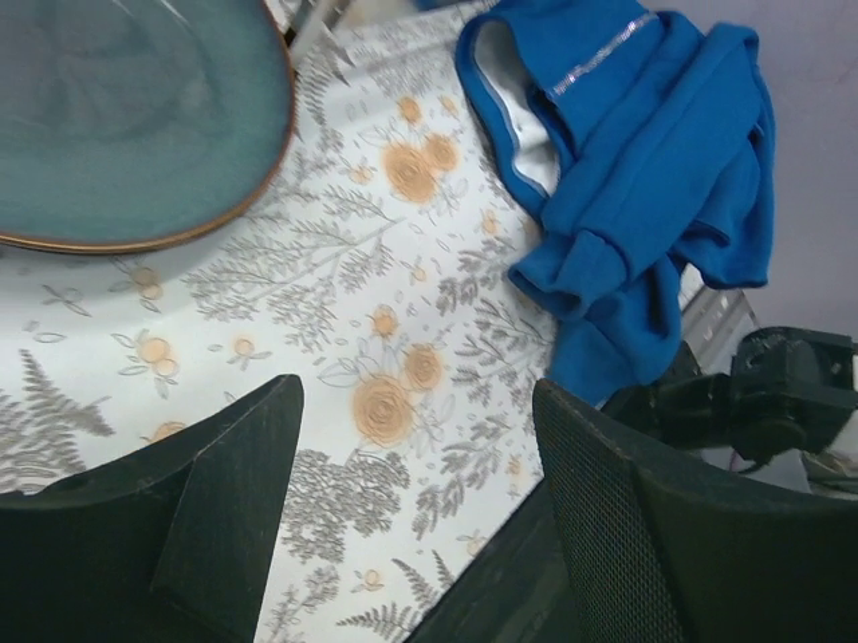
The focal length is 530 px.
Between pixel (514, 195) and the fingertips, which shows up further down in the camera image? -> the fingertips
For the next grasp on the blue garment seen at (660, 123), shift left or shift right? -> right
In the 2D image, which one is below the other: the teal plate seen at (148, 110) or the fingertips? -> the fingertips
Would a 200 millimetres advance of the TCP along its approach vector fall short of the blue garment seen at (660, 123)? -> yes
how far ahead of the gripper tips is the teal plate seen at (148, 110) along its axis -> 160 millimetres
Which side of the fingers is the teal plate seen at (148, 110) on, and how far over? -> left: 131 millimetres
